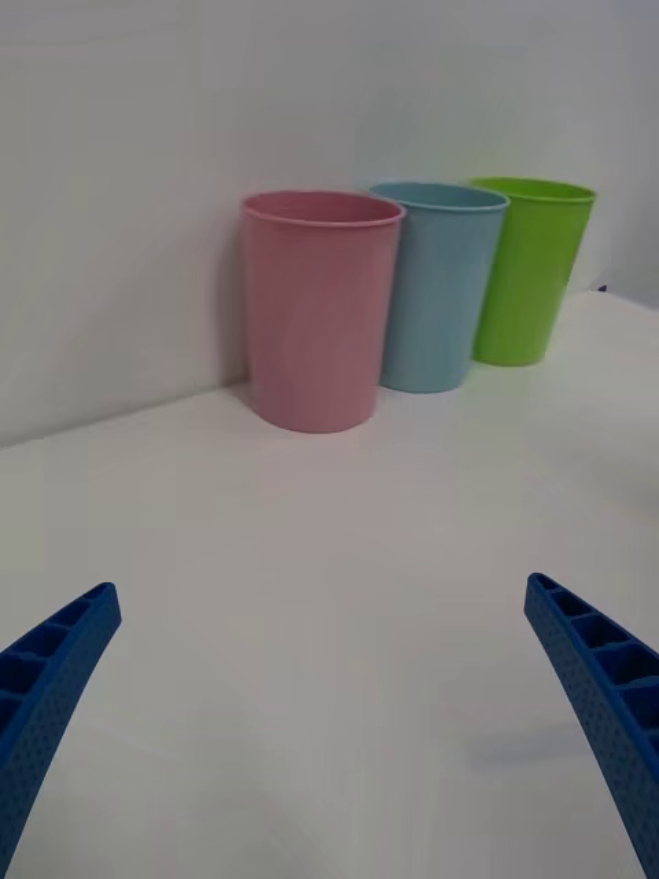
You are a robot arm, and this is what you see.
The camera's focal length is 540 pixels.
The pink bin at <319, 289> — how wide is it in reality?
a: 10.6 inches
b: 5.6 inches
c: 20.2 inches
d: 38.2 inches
b
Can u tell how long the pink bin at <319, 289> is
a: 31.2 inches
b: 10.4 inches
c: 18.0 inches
b
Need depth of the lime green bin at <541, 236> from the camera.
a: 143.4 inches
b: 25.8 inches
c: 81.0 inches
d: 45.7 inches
b
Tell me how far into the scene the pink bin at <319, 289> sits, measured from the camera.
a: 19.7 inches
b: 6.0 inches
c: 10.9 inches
a
